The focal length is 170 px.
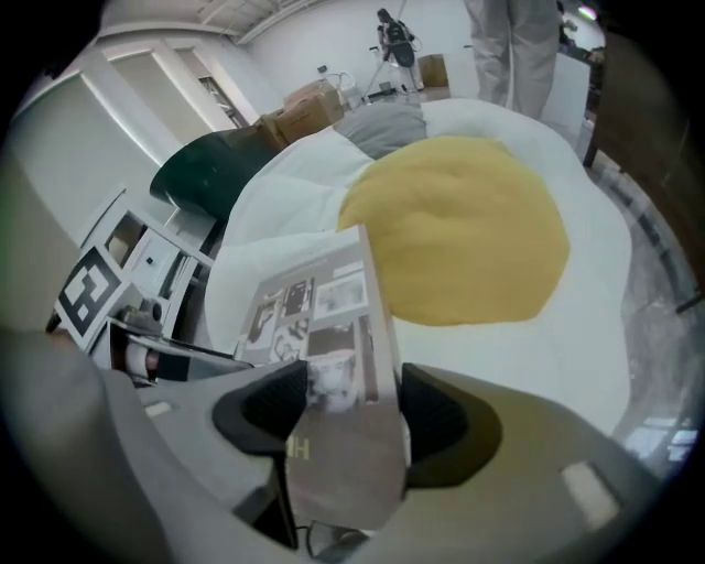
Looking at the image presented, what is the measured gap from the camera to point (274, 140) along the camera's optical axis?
4.451 ft

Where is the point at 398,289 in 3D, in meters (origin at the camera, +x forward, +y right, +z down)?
(0.171, 0.047, 0.004)

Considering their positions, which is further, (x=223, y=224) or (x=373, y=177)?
(x=223, y=224)

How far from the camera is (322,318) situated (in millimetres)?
117

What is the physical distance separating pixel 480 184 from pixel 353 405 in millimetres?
263

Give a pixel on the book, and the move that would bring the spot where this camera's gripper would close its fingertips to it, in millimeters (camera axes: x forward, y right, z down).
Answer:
(321,321), offset (10, -16, -27)

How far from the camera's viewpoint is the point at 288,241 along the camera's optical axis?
1.004 feet

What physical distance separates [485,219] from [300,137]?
2.12m

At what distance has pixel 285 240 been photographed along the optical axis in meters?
0.31

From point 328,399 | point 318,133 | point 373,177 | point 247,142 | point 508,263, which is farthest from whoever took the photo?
point 247,142

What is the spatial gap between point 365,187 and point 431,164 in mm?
115

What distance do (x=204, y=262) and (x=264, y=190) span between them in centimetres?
78.4

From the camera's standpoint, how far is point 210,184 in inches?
32.74

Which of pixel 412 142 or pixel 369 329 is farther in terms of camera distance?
pixel 412 142

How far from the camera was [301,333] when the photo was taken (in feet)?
0.38

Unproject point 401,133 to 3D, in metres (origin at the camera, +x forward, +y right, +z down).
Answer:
(0.313, 0.116, -0.363)

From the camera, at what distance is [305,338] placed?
4.47 inches

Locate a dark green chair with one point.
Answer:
(209,165)

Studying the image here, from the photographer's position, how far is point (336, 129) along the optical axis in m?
0.40

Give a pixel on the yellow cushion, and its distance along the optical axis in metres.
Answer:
(464, 231), 0.155 metres
